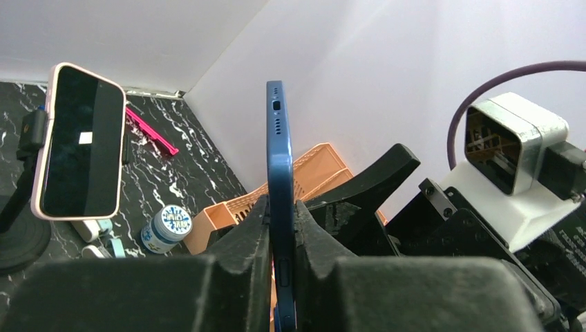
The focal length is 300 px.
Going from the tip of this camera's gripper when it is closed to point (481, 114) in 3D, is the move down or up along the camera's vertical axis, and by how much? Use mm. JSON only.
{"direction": "up", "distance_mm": 47}

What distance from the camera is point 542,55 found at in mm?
579

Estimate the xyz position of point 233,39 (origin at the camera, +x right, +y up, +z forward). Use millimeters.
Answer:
(-158, 382, 877)

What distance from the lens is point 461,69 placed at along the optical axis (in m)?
0.640

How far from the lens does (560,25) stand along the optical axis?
1.848 feet

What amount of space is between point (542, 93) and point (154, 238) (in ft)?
2.591

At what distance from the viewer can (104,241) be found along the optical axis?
48.1 cm

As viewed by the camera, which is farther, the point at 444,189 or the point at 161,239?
the point at 161,239

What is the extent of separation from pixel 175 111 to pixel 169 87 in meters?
0.089

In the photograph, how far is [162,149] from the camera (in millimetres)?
719

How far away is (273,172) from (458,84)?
27.40 inches

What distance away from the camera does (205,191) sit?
74.5 centimetres

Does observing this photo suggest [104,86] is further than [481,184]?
Yes

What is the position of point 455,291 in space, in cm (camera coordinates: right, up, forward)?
(1.8, -1.3, 3.1)

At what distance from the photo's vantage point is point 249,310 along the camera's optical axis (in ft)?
0.197

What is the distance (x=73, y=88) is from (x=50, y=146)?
6.3 centimetres

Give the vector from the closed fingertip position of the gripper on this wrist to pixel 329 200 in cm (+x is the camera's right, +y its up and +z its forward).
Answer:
(3.1, -0.4, 5.0)

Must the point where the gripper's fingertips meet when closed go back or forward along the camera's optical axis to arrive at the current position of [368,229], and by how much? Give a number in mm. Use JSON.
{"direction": "forward", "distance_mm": 66}

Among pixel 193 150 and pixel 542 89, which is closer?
pixel 542 89

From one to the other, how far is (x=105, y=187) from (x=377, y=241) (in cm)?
27.4

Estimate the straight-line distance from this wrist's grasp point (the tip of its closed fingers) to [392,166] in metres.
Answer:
0.090

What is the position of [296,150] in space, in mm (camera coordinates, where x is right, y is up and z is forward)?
(25, 51, 829)

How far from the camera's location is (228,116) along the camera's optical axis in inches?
35.99

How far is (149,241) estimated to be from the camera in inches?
20.42

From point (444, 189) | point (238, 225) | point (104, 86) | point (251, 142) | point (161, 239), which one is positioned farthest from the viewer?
point (251, 142)

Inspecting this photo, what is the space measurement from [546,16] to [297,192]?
2.117 ft

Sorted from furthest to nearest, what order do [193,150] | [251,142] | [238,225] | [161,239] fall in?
[251,142] > [193,150] > [161,239] > [238,225]
